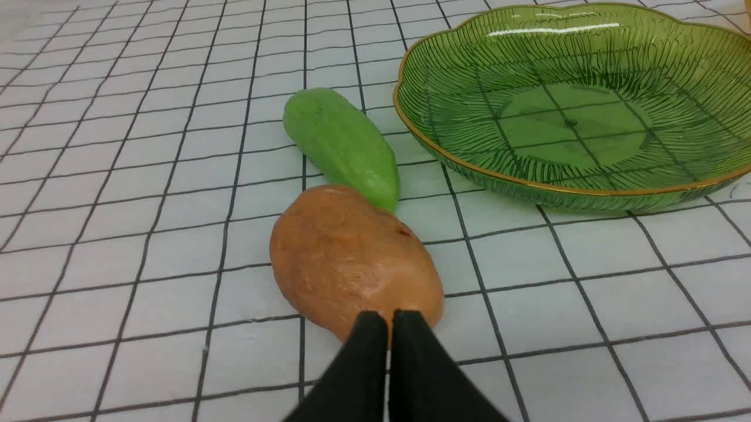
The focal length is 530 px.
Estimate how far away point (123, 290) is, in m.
0.302
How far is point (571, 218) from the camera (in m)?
0.314
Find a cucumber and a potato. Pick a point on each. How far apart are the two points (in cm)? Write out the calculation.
Cucumber: pixel (332, 130), depth ≈ 32.6 cm
Potato: pixel (353, 265), depth ≈ 22.6 cm
Gap in the image plane ≈ 7.6 cm
Depth gap = 32.6 − 22.6 = 10.0 cm
Total distance = √(gap in the image plane² + depth gap²) = √(7.6² + 10.0²) = 12.6 cm
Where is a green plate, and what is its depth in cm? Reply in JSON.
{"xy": [577, 103], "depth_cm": 40.2}
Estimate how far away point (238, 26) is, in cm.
57.1
